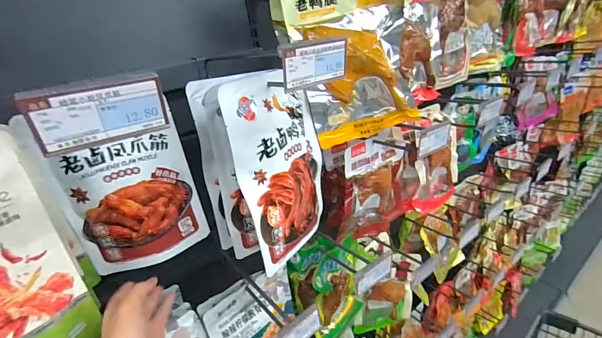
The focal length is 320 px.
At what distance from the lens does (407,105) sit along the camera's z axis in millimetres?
466

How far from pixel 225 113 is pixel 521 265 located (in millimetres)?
1531

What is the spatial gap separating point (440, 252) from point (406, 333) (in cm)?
24.7

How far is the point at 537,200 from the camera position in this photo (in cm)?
125.2

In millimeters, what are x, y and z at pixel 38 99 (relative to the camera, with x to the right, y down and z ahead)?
(-158, -42, 195)

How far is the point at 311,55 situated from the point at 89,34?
53.5cm

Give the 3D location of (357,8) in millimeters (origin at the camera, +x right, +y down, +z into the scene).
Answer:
(79, -226, 442)

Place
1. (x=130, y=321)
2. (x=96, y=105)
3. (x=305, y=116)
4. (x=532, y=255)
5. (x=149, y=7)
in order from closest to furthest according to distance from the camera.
(x=96, y=105) → (x=130, y=321) → (x=305, y=116) → (x=149, y=7) → (x=532, y=255)

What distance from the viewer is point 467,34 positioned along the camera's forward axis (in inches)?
26.61

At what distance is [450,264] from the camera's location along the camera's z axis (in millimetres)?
930

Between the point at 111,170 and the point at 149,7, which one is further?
the point at 149,7

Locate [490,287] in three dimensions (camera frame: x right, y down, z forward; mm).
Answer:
(642, 403, 1054)

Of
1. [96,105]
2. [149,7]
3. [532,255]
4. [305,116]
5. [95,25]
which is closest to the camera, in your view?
[96,105]

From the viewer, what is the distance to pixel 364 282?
471 mm

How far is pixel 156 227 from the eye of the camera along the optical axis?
0.45 meters

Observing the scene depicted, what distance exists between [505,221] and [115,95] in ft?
4.41

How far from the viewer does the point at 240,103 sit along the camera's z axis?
1.153 ft

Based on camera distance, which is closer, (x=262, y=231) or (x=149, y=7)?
(x=262, y=231)

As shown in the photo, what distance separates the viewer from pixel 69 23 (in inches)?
22.76

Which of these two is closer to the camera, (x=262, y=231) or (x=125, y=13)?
(x=262, y=231)

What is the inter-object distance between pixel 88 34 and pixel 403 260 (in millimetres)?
778

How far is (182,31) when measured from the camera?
737mm
